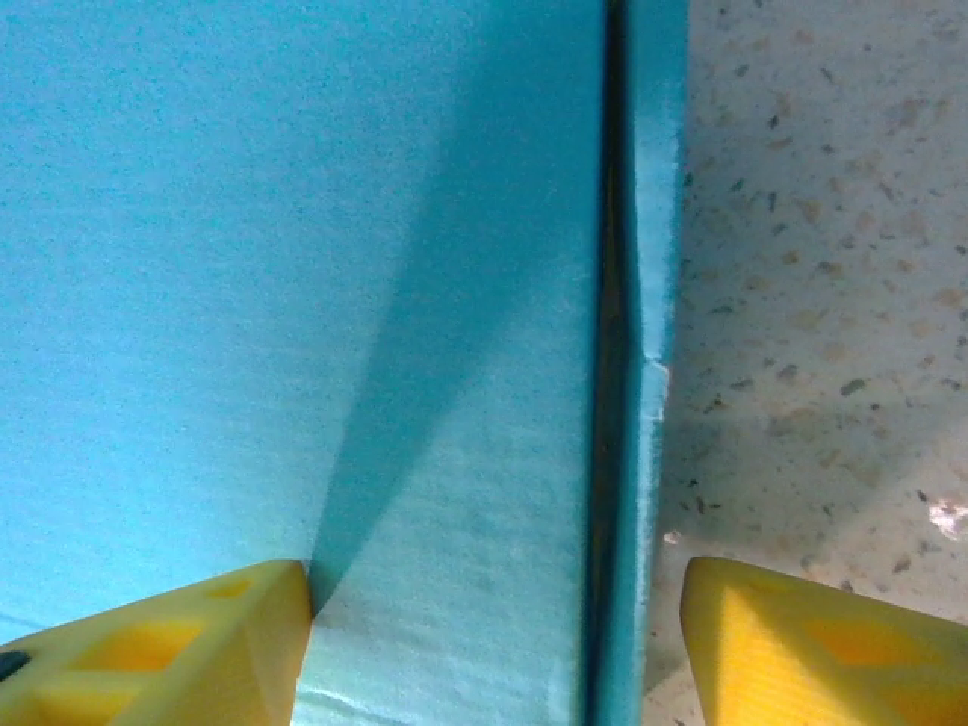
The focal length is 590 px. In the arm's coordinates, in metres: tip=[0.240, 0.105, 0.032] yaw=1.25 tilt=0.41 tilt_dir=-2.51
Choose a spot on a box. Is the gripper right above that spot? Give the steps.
Box: at (304, 273)
Going straight down, the gripper lands at: (495, 589)
Error right in the picture: about -0.032 m
Error up in the picture: about 0.049 m
Picture right, in the arm's axes = (cos(yaw), sin(yaw)) = (cos(1.25), sin(1.25)) = (0.315, 0.949)
Picture up, in the arm's axes = (-sin(yaw), cos(yaw)) = (-0.949, 0.315)
Move = error right * picture right + error up * picture up = -0.032 * (0.315, 0.949) + 0.049 * (-0.949, 0.315) = (-0.057, -0.015) m
Goal = tip + move = (0.240, 0.105) + (-0.057, -0.015) = (0.183, 0.090) m
Distance to move = sqrt((-0.057)^2 + (-0.015)^2) = 0.059 m
Lined up (within 0.02 m)? 0.059 >= 0.02, so no
